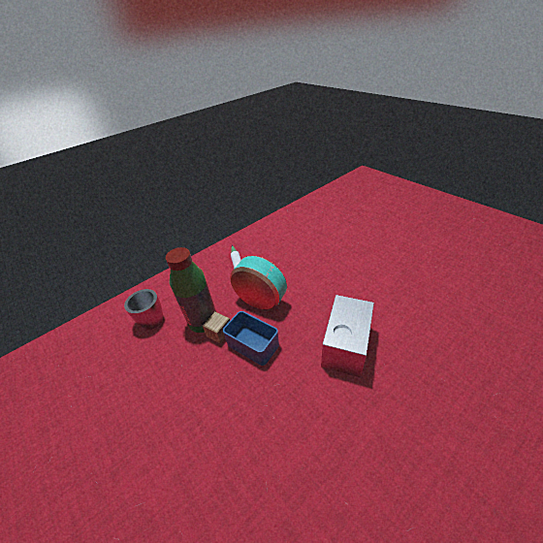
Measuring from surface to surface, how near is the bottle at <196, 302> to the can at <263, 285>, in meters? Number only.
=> 0.036
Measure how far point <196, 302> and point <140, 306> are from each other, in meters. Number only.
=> 0.121
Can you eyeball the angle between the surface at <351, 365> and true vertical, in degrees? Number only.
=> 0
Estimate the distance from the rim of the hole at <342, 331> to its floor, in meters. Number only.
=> 0.005
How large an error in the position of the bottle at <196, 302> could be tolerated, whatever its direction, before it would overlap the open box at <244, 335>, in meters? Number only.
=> 0.036
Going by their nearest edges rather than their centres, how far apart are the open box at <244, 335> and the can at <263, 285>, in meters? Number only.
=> 0.033
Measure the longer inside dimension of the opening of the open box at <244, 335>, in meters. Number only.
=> 0.064
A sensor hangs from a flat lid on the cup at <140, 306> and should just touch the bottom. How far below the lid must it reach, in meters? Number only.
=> 0.044
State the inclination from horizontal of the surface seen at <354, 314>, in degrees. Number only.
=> 0
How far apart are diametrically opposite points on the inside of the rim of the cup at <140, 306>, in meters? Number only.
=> 0.038
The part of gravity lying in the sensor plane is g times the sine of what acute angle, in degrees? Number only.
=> 47
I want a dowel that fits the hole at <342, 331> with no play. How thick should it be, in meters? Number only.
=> 0.022
